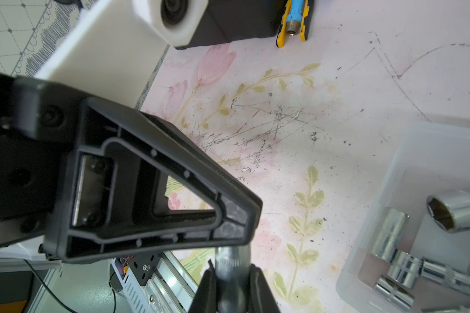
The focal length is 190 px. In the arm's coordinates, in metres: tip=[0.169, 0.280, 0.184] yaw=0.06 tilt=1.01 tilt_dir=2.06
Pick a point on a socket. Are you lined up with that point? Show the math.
Socket: pixel (232, 283)
Where the gripper would land if it went straight down: (231, 278)
Error right in the picture ≈ 0.008 m
Error up in the picture ≈ 0.000 m
Picture right, in the arm's axes = (cos(yaw), sin(yaw)) = (cos(0.06), sin(0.06)) = (0.998, 0.060)
Picture up, in the arm's axes = (-sin(yaw), cos(yaw)) = (-0.060, 0.998)
Move = error right × picture right + error up × picture up = 0.008 × (0.998, 0.060) + 0.000 × (-0.060, 0.998) = (0.008, 0.000) m
Goal = tip + move = (0.169, 0.280) + (0.008, 0.000) = (0.177, 0.280) m
Length of the move = √(0.008² + 0.000²) = 0.008 m
Lined up (within 0.02 m)? 0.008 < 0.02, so yes
